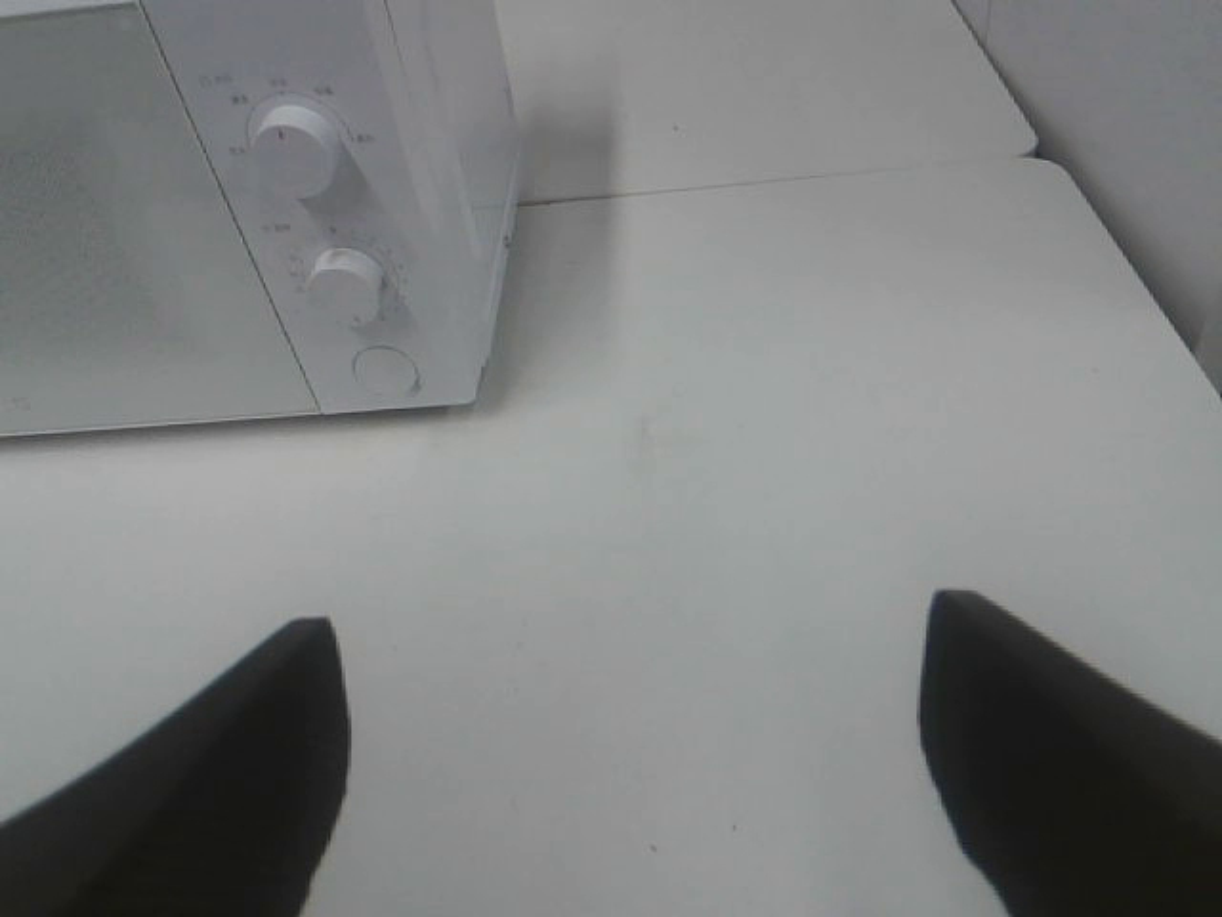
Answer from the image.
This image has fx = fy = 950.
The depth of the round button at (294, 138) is 42 cm.
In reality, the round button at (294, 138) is 4 cm wide.
